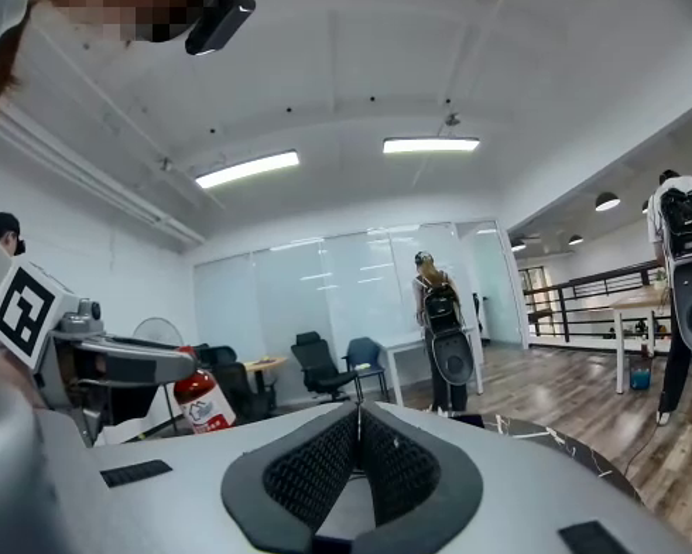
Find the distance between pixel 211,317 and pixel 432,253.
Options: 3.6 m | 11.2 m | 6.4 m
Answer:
3.6 m
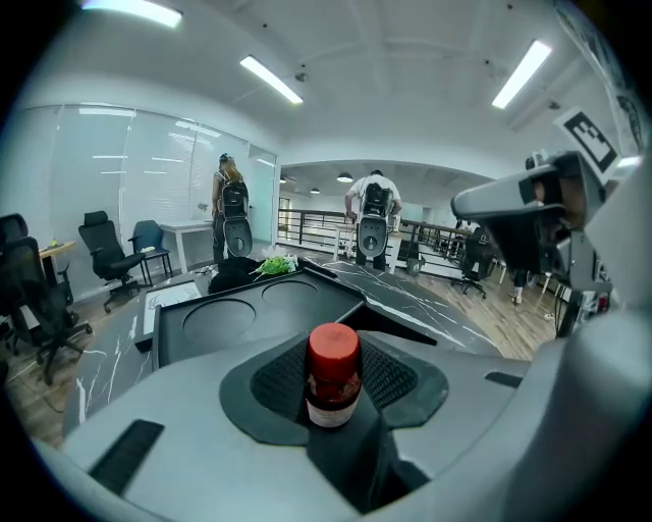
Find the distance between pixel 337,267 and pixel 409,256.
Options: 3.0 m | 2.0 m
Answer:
3.0 m
